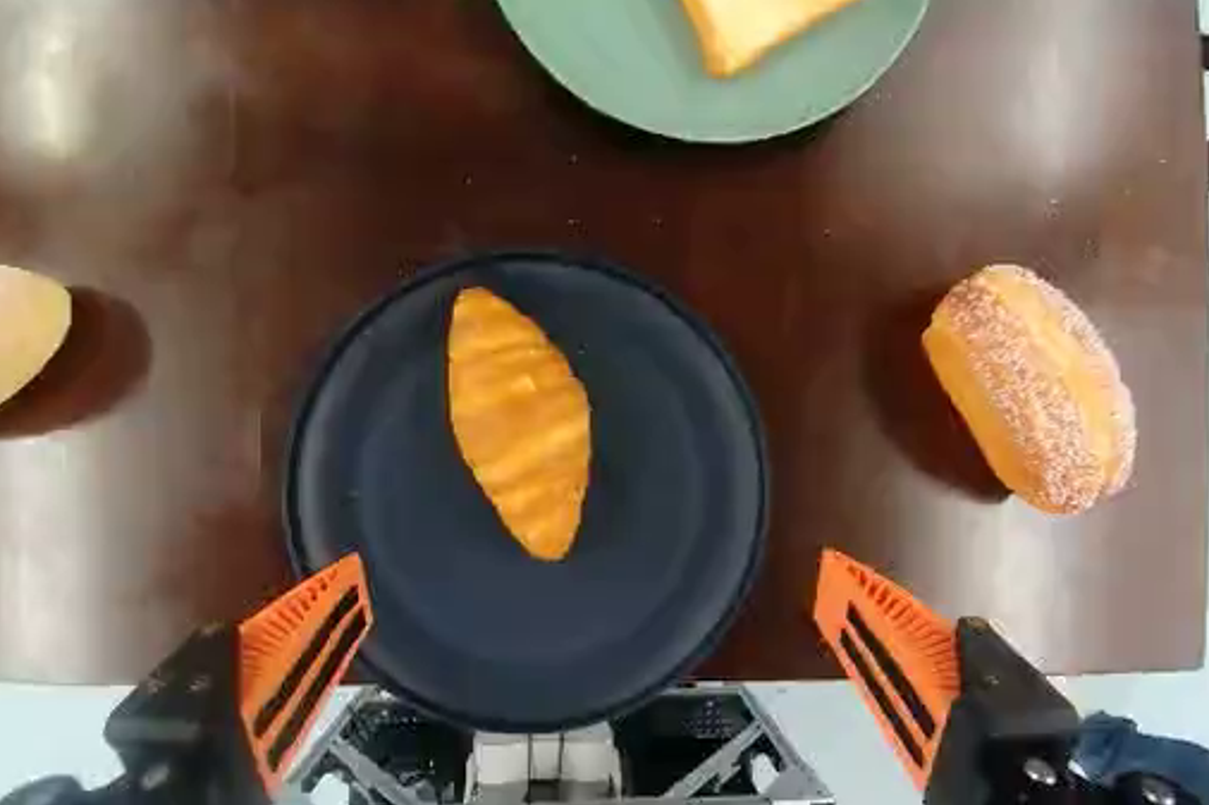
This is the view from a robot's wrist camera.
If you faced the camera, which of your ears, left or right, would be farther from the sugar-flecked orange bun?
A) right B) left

A

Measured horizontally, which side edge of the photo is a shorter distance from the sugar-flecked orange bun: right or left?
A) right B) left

A

